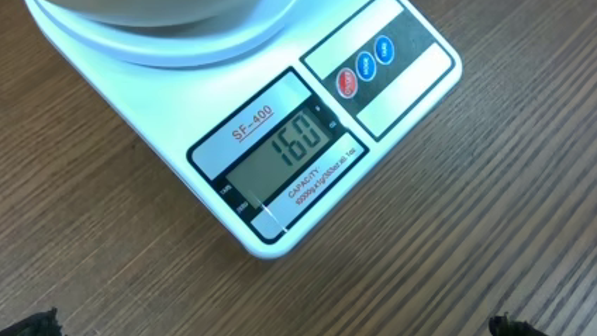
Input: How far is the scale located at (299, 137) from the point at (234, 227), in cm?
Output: Roughly 5.1 centimeters.
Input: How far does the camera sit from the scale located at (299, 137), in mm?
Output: The depth is 213 millimeters.
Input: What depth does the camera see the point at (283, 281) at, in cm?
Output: The depth is 21.0 centimeters.
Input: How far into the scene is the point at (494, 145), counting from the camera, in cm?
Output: Around 25.1 centimeters.
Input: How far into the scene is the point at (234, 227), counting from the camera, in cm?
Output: Roughly 19.6 centimeters.
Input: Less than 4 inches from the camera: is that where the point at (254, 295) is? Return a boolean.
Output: False
